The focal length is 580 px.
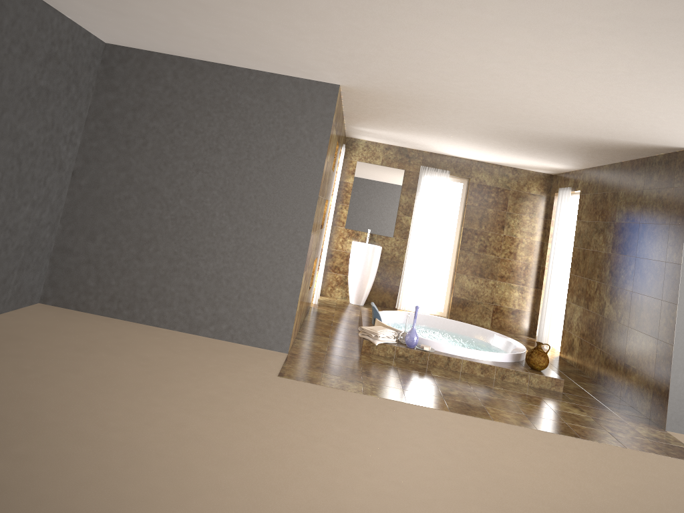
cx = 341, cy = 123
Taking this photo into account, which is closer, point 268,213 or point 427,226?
point 268,213

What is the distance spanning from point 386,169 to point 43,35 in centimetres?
573

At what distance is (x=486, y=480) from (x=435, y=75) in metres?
2.71

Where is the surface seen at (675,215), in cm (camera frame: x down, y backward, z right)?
(87, -545, 315)

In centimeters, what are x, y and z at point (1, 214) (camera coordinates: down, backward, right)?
(70, -447, -264)

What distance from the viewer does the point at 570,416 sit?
4.87m

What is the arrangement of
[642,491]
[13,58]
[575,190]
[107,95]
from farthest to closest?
[575,190]
[107,95]
[13,58]
[642,491]

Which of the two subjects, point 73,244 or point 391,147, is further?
point 391,147

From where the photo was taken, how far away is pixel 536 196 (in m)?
9.09

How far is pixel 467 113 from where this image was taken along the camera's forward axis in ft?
18.7

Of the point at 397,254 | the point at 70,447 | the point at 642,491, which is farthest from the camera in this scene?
the point at 397,254

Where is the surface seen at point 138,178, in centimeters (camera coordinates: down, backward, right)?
(52, -543, -191)

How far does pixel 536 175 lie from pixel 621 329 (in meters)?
3.36

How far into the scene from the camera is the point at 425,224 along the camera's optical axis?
9.03 meters

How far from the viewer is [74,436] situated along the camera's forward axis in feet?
9.42

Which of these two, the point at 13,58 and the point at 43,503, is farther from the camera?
the point at 13,58

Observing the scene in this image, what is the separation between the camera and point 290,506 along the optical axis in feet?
8.53

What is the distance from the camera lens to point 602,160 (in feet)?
22.9

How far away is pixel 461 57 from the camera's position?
155 inches

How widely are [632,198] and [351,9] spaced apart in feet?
15.0

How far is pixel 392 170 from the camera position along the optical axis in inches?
362

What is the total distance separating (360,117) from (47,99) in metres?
3.57

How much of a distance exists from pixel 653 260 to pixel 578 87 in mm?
2659
